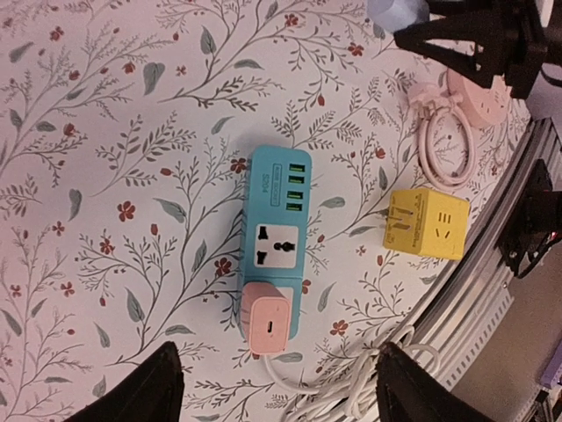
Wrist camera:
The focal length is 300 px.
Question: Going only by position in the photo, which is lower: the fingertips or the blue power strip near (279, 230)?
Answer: The fingertips.

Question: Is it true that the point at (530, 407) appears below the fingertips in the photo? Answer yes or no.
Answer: Yes.

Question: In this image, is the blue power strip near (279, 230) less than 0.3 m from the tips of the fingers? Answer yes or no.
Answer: Yes.

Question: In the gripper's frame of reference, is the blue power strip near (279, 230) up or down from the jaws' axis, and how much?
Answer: Down: 0.028 m.

